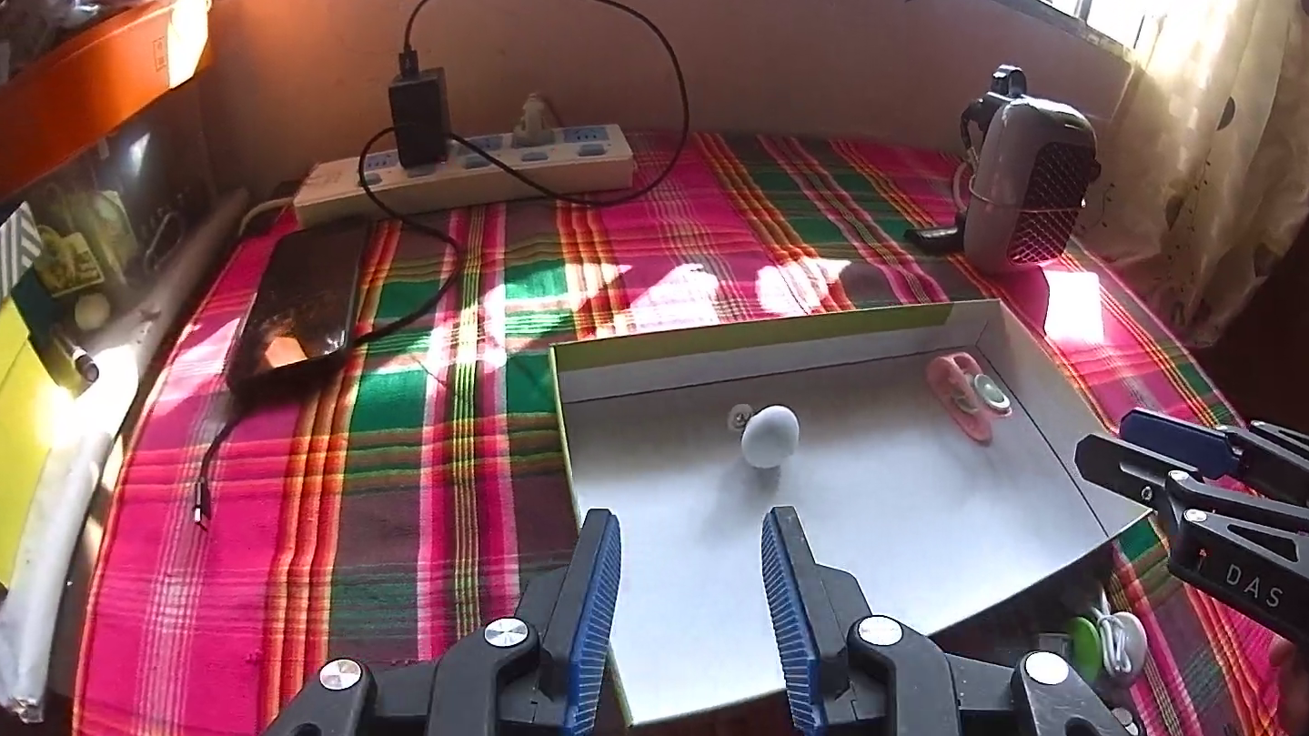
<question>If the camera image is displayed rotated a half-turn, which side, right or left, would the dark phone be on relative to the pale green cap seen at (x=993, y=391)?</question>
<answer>right</answer>
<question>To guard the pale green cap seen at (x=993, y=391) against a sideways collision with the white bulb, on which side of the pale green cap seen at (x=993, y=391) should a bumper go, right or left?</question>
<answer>left</answer>
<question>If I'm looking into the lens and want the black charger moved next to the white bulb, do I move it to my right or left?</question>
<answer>left</answer>
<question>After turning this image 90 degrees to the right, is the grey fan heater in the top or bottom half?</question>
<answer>bottom</answer>
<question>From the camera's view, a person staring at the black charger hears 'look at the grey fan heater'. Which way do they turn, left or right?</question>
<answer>right</answer>
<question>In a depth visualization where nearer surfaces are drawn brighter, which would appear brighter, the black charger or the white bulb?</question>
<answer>the white bulb</answer>
